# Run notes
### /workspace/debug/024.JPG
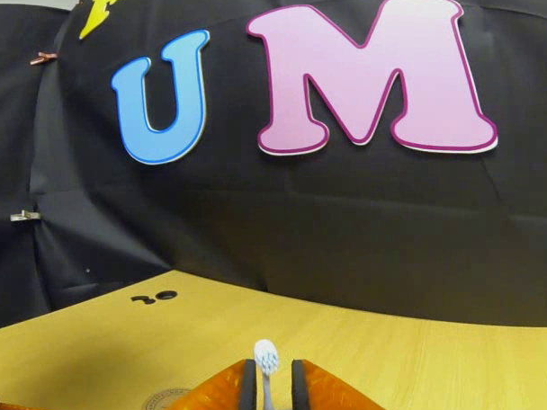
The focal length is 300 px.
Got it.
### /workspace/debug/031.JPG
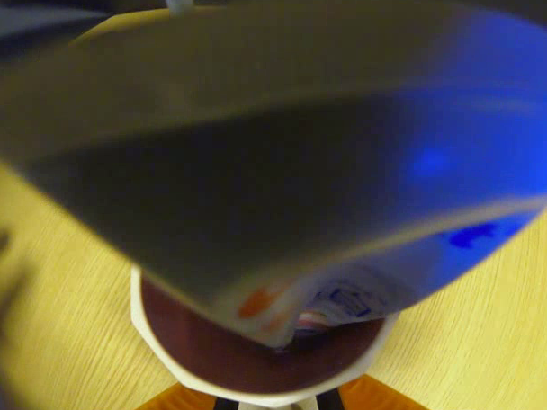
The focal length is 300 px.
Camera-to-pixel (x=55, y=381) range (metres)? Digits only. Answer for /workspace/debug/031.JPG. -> 0.136
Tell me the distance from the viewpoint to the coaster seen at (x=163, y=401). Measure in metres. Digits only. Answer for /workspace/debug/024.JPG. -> 0.260
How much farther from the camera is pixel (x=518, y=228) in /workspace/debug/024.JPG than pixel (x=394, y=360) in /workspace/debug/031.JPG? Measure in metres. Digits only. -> 0.155
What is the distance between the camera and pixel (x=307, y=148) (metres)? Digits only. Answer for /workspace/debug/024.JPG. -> 0.428
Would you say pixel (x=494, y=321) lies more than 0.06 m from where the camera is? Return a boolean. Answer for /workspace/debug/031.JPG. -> true
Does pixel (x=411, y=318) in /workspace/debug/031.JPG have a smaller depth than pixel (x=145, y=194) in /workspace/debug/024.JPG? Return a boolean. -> true
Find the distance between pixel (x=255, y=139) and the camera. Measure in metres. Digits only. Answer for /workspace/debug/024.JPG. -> 0.472
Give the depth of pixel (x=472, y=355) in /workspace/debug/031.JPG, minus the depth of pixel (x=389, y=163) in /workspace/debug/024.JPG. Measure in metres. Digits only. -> -0.244
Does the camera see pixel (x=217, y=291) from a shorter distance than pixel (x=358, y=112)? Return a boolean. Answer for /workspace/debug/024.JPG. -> false
